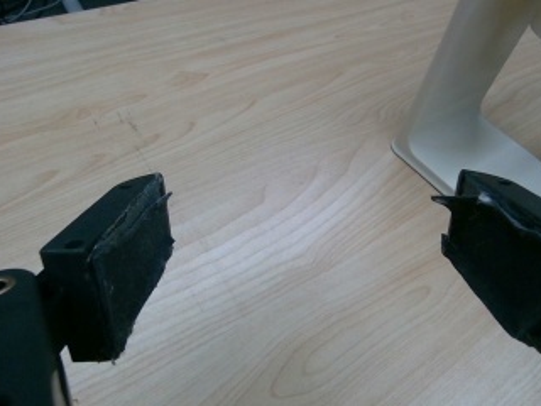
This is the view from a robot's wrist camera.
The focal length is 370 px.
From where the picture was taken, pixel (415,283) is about 9.8 inches away.
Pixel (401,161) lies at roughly 12.6 inches from the camera.
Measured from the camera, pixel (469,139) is 12.8 inches away.
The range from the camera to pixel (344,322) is 9.1 inches.
